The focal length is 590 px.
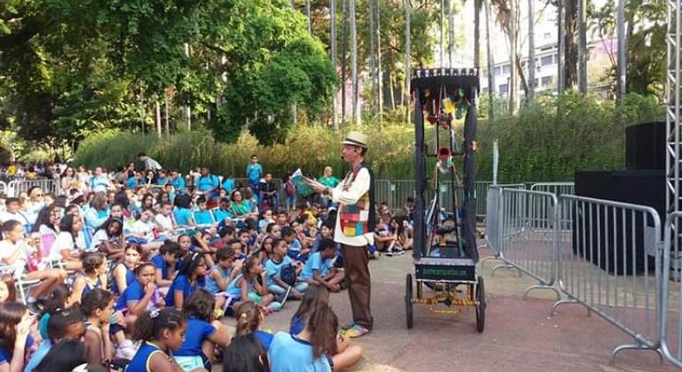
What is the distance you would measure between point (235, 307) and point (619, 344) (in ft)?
12.6

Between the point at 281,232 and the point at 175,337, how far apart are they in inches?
200

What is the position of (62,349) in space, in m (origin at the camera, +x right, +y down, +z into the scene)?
(-1.73, 1.01, 3.64)

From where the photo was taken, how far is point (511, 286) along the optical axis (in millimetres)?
8578

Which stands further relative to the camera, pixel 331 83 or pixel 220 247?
pixel 331 83

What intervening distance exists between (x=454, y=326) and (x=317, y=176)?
1421cm

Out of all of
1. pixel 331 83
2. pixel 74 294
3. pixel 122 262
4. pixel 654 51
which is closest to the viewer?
pixel 74 294

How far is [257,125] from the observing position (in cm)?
1833

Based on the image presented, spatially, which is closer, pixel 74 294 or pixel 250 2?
pixel 74 294

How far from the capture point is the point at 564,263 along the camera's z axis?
7746 mm

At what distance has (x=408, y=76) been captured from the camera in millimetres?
24984

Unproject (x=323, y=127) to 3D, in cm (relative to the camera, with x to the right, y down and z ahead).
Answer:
(-66, -220, 2230)

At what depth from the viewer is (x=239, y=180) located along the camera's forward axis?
822 inches

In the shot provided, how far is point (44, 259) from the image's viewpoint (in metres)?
7.67

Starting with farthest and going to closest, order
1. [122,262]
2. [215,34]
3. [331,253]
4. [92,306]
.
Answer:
[215,34], [331,253], [122,262], [92,306]

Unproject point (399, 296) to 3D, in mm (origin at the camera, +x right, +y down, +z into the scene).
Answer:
(800, 1498, 7988)

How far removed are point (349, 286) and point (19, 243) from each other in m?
4.26

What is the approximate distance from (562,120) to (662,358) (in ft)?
40.7

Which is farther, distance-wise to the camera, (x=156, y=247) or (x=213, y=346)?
(x=156, y=247)

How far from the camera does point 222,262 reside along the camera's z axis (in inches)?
291

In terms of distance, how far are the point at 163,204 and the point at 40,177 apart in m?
15.8

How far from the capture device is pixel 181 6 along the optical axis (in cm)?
1388

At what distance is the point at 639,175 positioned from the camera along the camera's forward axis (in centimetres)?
927
